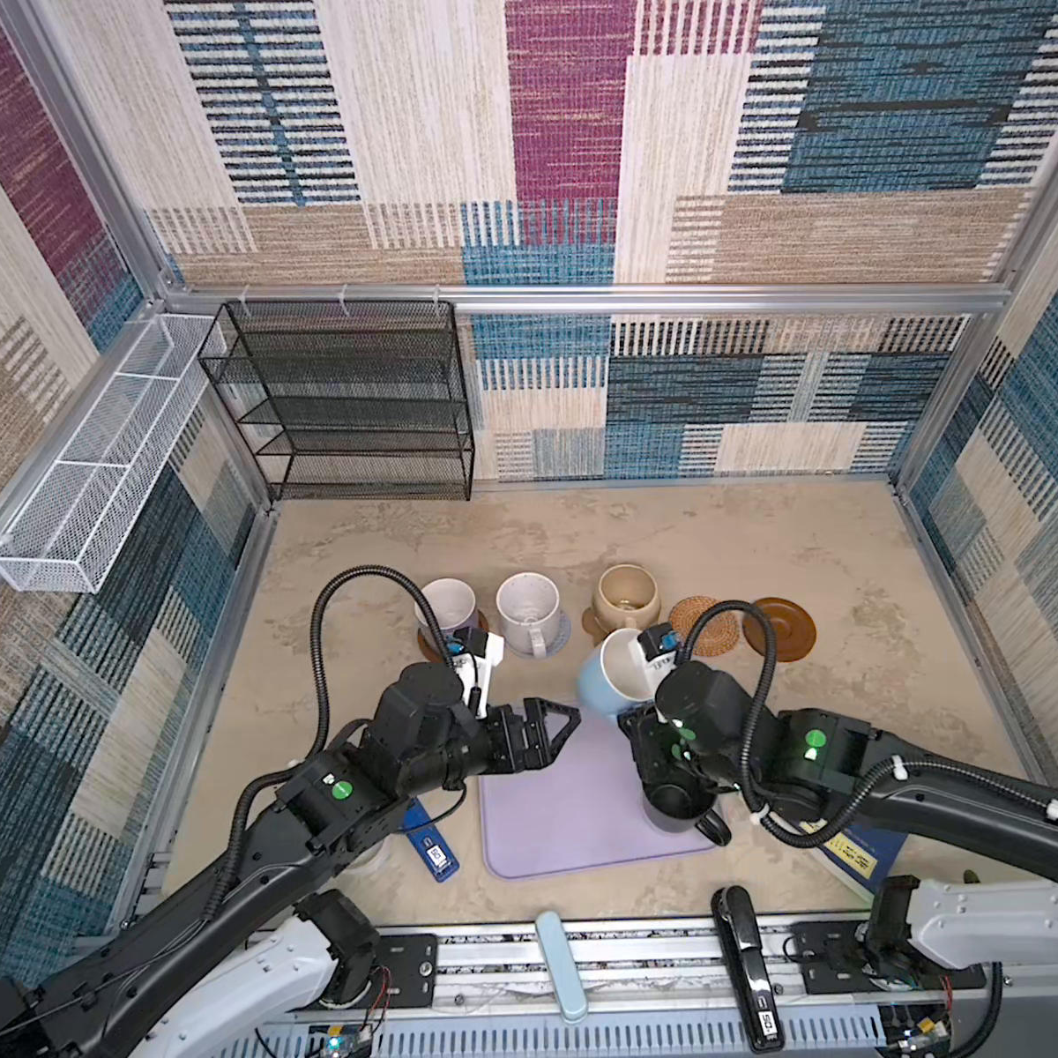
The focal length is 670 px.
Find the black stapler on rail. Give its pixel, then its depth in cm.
(731, 905), 74.3 cm
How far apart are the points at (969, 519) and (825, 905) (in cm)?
65.1
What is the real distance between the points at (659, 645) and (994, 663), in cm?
68.0
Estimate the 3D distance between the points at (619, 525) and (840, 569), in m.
0.375
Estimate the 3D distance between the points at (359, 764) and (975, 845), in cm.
48.6
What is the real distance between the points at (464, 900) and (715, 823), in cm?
31.3
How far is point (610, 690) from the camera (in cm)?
70.9
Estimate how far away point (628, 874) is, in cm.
81.6
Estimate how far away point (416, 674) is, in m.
0.578
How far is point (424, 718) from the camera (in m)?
0.555
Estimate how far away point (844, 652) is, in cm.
100.2
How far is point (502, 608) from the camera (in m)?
0.936
